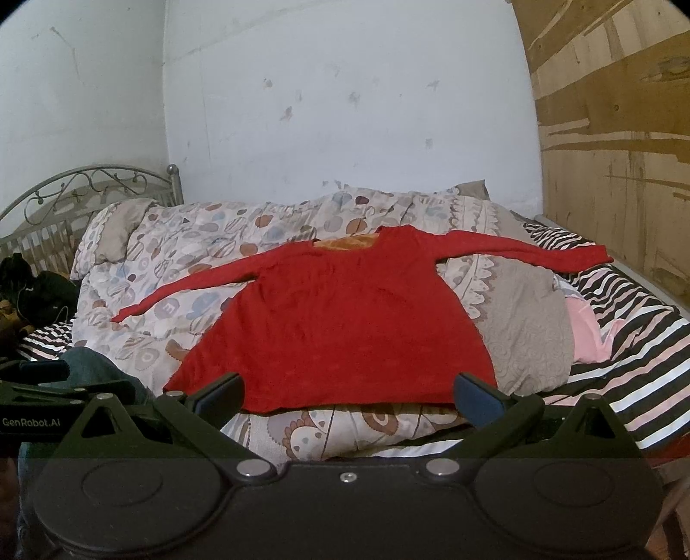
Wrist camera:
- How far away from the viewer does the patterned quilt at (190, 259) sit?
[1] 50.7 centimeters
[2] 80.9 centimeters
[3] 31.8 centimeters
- 2
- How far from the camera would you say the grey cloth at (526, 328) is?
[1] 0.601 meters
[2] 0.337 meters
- 2
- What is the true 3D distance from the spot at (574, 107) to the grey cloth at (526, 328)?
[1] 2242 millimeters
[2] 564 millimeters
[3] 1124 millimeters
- 3
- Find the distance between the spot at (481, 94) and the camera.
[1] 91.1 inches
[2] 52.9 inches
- 2
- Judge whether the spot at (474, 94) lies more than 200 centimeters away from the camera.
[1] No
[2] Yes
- 1
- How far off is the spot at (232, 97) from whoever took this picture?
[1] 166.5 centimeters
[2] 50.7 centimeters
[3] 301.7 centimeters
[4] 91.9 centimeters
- 1
